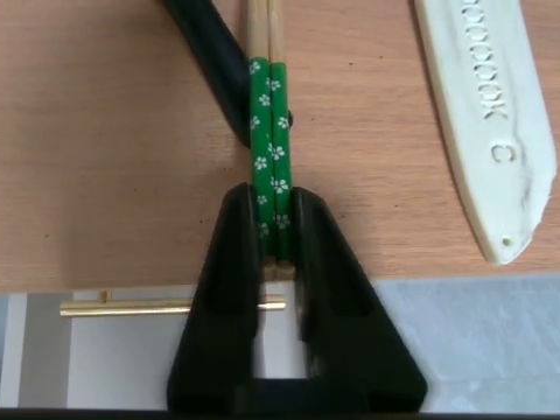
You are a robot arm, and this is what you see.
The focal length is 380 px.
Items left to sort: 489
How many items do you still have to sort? There are 489 items left to sort.
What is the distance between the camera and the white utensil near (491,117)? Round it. Depth: 18 centimeters.
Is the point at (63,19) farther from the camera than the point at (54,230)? yes
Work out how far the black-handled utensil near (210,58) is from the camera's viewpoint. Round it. Estimated at 16 centimeters.
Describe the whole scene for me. Your two black gripper fingers reach up from the bottom of the view towards a pair of wooden chopsticks with green, flower-patterned ends. The chopsticks lie across a black rod-like object on a wooden surface, with a white object bearing raised lettering to the right. Below the edge of the surface there is a gold-coloured bar handle in front of a pale background.
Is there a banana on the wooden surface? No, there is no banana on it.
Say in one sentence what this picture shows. A black gripper is at the end of a pair of green-patterned chopsticks lying across a black rod-like object on a wooden surface.
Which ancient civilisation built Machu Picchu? The Inca
